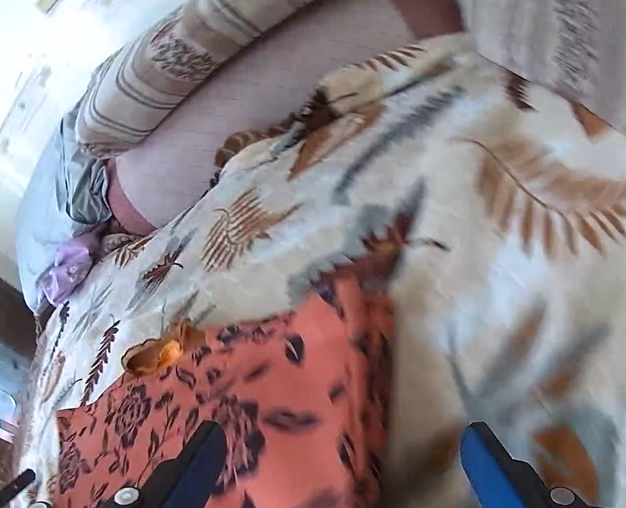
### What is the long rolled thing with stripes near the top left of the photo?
A striped bolster or cushion

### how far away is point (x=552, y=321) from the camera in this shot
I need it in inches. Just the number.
6.4

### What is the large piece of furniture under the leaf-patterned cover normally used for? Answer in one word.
Resting

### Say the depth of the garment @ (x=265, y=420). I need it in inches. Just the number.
7.9

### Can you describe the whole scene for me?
A bed or sofa is spread with a cream cover printed with brown and grey leaves, with striped cushions along the back. A folded coral-red cloth with a dark floral pattern lies on it, with a small orange item at its edge. Grey and purple fabrics are bunched at the left, and two dark and blue gripper fingers show at the bottom.

